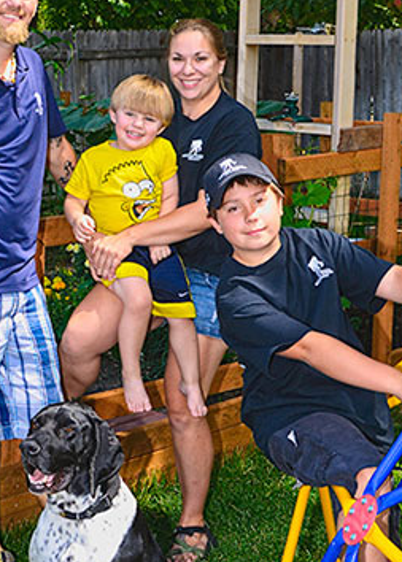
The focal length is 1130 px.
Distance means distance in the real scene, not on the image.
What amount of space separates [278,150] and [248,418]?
249cm

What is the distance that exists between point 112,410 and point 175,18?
18806 millimetres

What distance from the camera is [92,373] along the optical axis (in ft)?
14.8

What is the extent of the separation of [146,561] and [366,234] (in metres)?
6.31

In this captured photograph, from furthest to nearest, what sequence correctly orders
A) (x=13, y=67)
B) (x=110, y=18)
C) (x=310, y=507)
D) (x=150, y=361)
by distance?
(x=110, y=18) → (x=150, y=361) → (x=310, y=507) → (x=13, y=67)

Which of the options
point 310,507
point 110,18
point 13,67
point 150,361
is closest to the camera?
point 13,67

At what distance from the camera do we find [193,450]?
4475 mm

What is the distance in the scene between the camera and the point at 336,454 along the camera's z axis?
118 inches

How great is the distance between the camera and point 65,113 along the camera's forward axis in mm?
6836

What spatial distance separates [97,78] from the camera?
1560 cm

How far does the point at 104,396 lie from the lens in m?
5.12

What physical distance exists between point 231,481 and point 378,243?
1.86m

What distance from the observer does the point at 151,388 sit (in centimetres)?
536

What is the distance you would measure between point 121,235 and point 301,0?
1150cm

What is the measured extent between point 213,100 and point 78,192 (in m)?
0.63

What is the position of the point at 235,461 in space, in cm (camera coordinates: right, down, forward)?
(17, 87, 546)

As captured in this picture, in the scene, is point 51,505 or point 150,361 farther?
point 150,361

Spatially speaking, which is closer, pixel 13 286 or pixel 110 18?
pixel 13 286

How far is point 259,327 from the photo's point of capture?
3097 millimetres

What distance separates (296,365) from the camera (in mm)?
3303

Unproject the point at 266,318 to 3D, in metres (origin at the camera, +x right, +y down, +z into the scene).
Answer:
(0.18, 0.10, 3.11)

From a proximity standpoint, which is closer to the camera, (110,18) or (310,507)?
(310,507)

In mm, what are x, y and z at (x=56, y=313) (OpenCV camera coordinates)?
(-782, 176, 6105)
